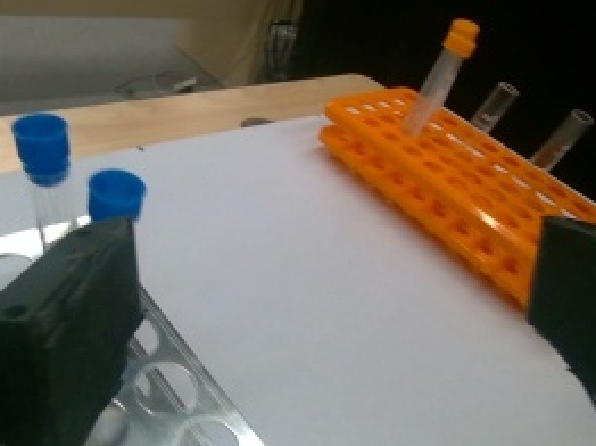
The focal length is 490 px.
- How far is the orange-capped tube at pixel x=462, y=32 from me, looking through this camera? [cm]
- 38.9 centimeters
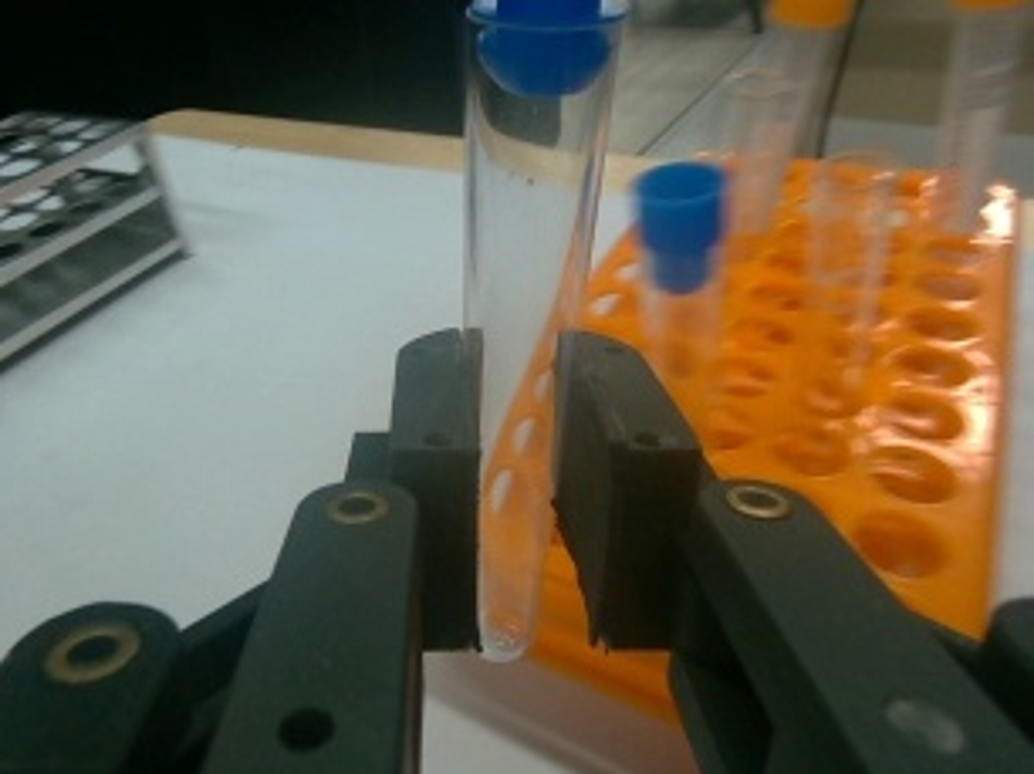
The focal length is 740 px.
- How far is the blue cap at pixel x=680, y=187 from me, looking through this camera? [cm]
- 12.6 centimeters
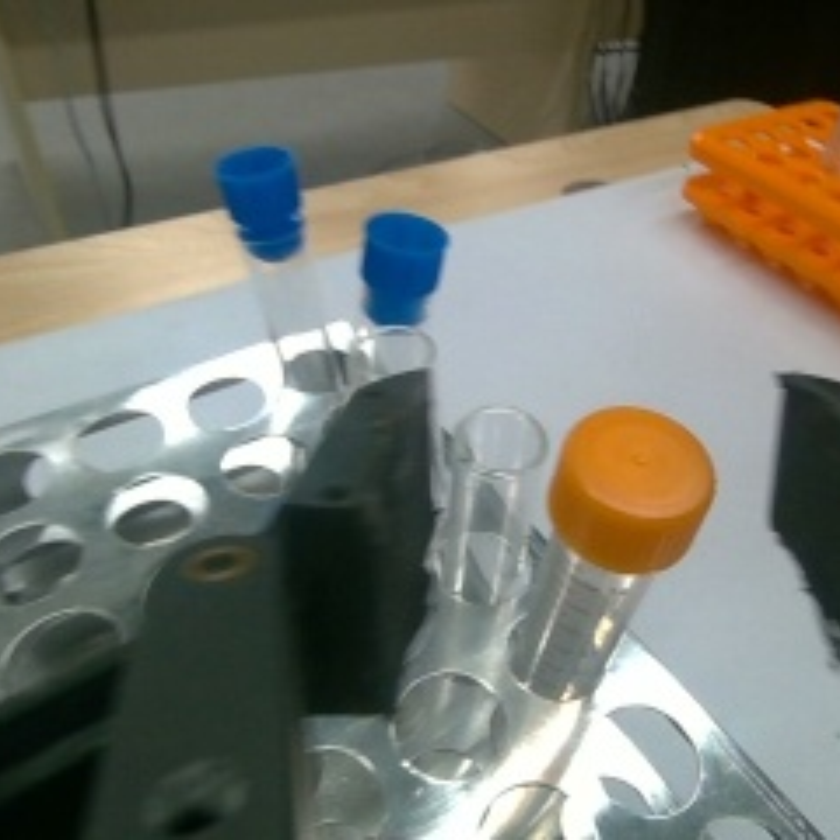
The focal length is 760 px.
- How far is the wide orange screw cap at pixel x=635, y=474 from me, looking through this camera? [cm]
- 9.7 centimeters
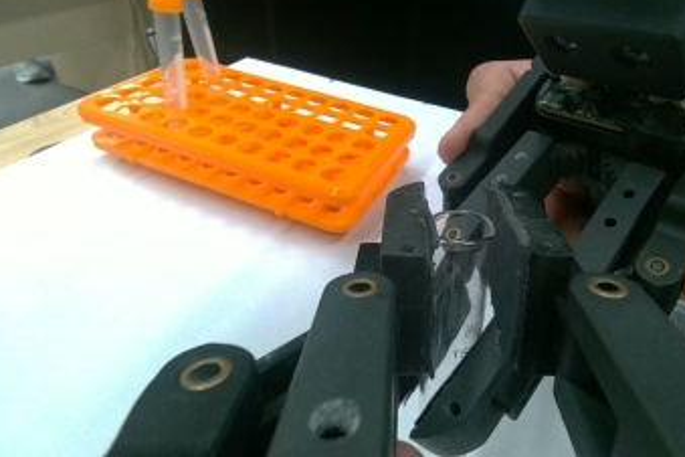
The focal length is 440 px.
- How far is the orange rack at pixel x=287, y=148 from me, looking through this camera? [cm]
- 31.3 centimeters
